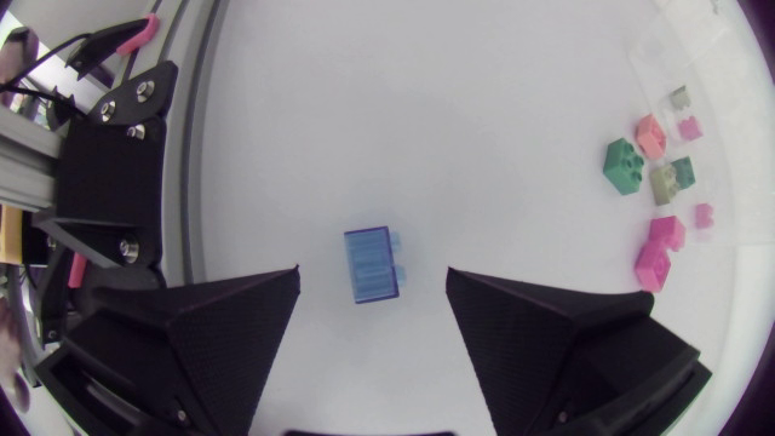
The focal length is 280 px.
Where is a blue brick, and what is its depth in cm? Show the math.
Pixel: (372, 263)
Opposite edges: (369, 229), (380, 299)
Span in the image = sqrt((380 - 369)^2 + (299 - 229)^2) = 71 px
Real span ≈ 3.1 cm
Depth = focal length * real span / span in the image = 280 * 3.1 / 71 = 12.2 cm
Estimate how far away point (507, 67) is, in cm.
16.9
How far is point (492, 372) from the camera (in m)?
0.07
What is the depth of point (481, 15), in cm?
17.8
